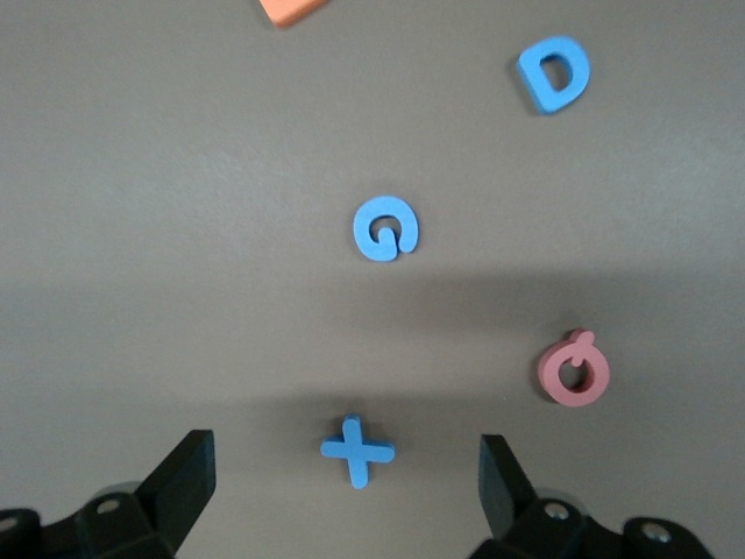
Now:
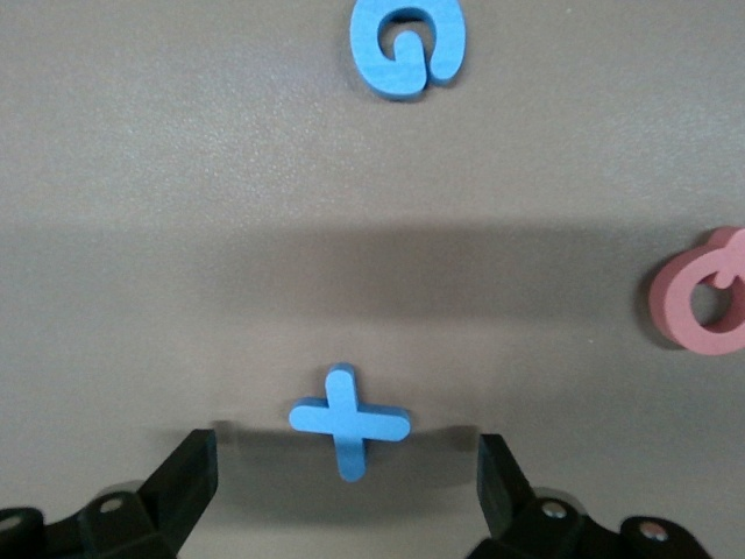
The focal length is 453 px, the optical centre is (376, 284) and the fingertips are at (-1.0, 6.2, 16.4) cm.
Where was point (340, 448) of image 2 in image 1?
[352, 468]
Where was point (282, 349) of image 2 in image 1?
[315, 406]
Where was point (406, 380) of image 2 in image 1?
[392, 424]
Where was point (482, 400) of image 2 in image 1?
[440, 436]
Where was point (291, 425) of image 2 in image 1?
[321, 453]
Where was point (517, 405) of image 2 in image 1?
[462, 440]
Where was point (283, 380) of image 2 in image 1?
[316, 424]
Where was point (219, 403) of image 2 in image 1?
[273, 437]
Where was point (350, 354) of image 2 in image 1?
[358, 408]
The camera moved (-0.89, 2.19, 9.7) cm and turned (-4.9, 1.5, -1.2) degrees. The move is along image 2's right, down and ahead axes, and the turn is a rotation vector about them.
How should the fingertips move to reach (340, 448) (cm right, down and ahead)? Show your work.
Same point in image 1: (352, 468)
Lens distortion: small
With the camera's turn undone = (352, 468) rotated by (4.9, -1.5, 1.2) degrees = (338, 424)
Shift in y = 424 - 448 = -24 px
Pixels from centre = 424 - 284 = 140 px
Depth = (focal length * move down - pixels from centre * move ahead) / shift = (453 * 2.19 - 140 * 9.7) / (-24) = (992.07 - 1358) / (-24) = -365.93 / (-24) = 15.2 cm
Right of the camera = (x - centre x) * depth / focal length = (340 - 376) * 15.2 / 453 = -1.2 cm
Down from the camera = (y - centre y) * depth / focal length = (448 - 284) * 15.2 / 453 = 5.5 cm
From the fingertips = (right, down, depth) - fingertips = (-1.2, 5.5, 15.2) - (-1.0, 6.2, 16.4) = (-0.2, -0.7, -1.2) cm
Would closing now pinch that exact spot? yes
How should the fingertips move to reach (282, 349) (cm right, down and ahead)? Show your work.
Same point in image 1: (315, 406)
Lens distortion: small, but the shift is too small to rely on once the turn is undone
Depth ~ 14.6 cm
Right of the camera = (x - centre x) * depth / focal length = (282 - 376) * 14.6 / 453 = -3.0 cm
Down from the camera = (y - centre y) * depth / focal length = (349 - 284) * 14.6 / 453 = 2.1 cm
From the fingertips = (right, down, depth) - fingertips = (-3.0, 2.1, 14.6) - (-1.0, 6.2, 16.4) = (-2.0, -4.1, -1.8) cm
Would closing now pinch that exact spot? no
